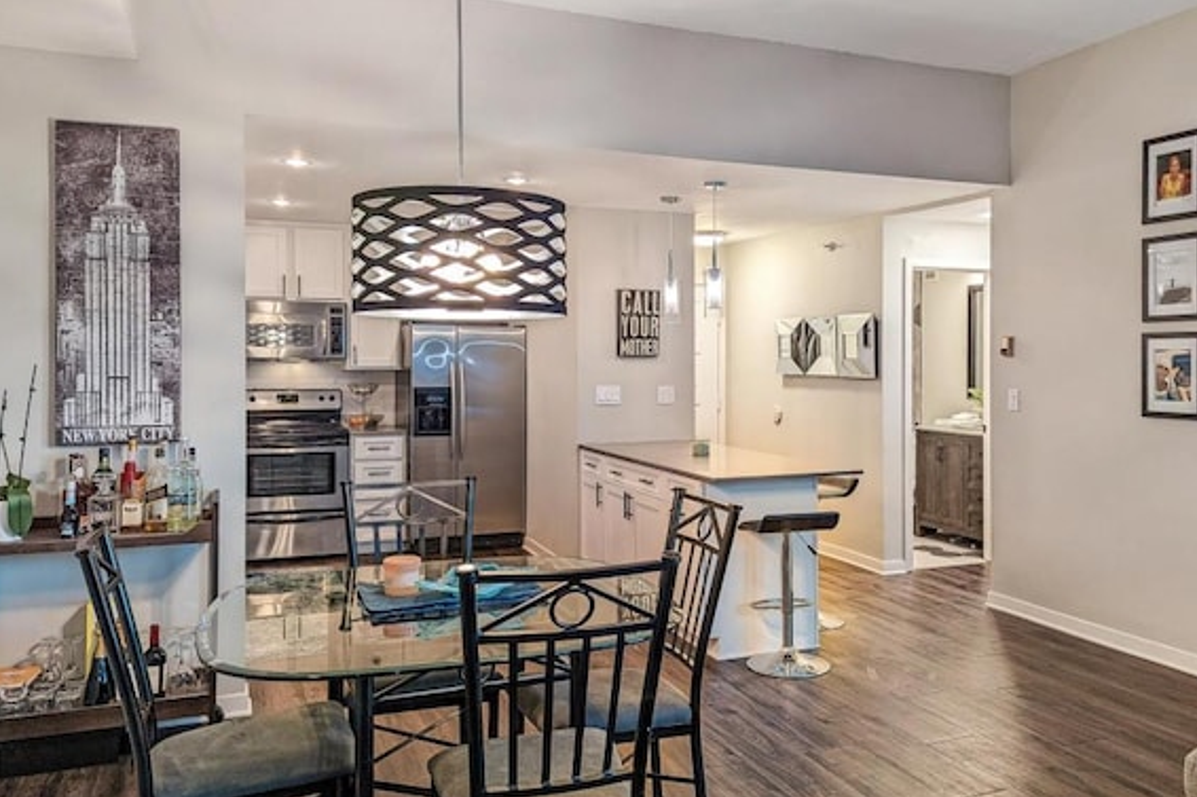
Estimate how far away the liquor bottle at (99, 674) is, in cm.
346.3
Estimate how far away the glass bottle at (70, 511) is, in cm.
347.5
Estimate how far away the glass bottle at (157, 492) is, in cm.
359.0
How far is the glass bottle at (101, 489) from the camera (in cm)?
352.9
